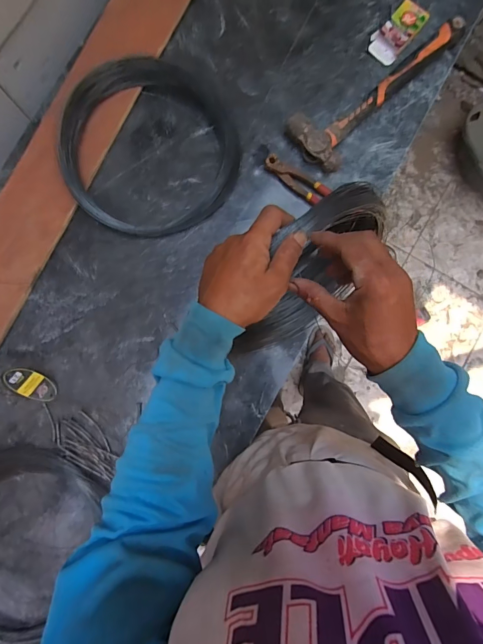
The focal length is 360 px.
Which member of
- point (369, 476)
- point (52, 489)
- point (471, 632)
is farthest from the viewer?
point (52, 489)

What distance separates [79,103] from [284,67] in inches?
14.21

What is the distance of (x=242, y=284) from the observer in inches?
12.14

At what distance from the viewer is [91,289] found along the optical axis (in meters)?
0.61

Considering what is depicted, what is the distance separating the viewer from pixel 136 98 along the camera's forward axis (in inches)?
24.88

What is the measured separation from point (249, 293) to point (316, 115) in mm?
491

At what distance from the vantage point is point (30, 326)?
1.990 feet

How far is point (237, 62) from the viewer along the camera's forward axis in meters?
0.64

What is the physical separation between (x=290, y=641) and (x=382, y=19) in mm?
876

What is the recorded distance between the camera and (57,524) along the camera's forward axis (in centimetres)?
57.6

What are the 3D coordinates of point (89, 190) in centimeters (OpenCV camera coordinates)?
(-26.1, -22.8, 61.6)

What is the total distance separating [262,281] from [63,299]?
1.453 ft

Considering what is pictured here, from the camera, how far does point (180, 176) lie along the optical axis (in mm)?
630

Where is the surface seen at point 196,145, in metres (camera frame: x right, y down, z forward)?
(-0.081, -0.313, 0.635)

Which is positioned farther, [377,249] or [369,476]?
[369,476]

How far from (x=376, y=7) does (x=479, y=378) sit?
4.030ft

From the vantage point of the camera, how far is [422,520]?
0.29 metres

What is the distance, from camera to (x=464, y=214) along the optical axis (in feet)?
4.61

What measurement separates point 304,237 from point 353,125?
1.317 ft

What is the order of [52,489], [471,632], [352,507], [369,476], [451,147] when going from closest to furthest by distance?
[471,632]
[352,507]
[369,476]
[52,489]
[451,147]

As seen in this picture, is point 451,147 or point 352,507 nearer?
point 352,507

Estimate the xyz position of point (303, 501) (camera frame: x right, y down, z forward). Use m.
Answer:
(0.060, 0.174, 0.347)

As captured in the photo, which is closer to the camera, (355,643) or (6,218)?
(355,643)
